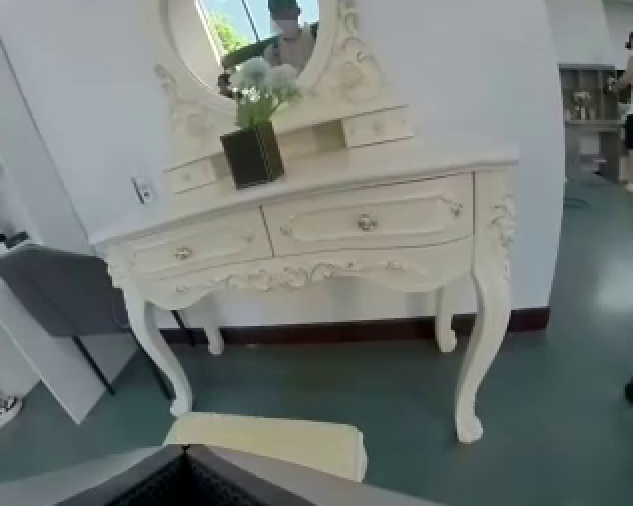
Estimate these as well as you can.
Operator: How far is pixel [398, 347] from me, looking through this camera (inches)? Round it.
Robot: 47 in
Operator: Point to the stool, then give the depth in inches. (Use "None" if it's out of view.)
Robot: [280, 443], 18 in
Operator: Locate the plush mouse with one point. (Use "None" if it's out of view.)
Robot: None
